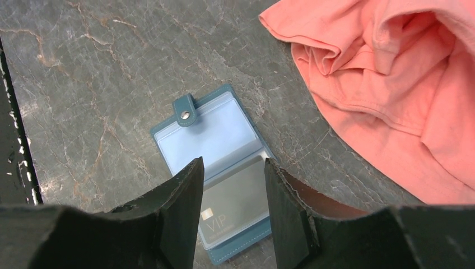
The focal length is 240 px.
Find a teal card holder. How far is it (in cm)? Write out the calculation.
Pixel: (210, 131)
Edge pixels: (189, 94), (257, 241)
Apparent size = sqrt((257 - 189)^2 + (241 - 94)^2) = 162 px
Physical size: about 16.2 cm
Depth = focal length * physical size / apparent size = 240 * 16.2 / 162 = 24.0 cm
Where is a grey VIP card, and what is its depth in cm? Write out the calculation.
Pixel: (234, 198)
Edge pixels: (219, 177), (247, 224)
Apparent size = sqrt((247 - 219)^2 + (224 - 177)^2) = 55 px
Physical size: about 5.2 cm
Depth = focal length * physical size / apparent size = 240 * 5.2 / 55 = 22.7 cm
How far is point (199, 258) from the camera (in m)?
0.24
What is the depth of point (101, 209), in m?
0.26
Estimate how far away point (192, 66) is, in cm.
28.3
